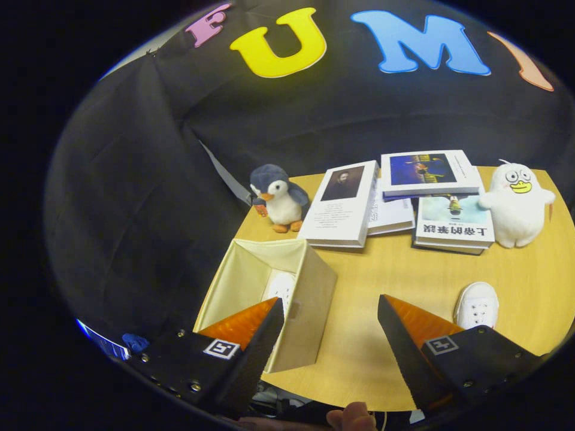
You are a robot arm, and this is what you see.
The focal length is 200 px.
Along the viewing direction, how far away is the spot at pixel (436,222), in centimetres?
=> 29.8 centimetres from the camera.
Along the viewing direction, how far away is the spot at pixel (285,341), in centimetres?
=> 22.9 centimetres from the camera.
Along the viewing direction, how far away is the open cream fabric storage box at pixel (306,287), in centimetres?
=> 29.4 centimetres from the camera.
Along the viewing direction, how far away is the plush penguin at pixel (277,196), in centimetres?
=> 51.3 centimetres from the camera.
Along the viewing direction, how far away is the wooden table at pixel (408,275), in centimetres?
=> 32.8 centimetres from the camera.
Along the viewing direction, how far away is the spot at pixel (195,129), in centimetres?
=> 85.1 centimetres from the camera.
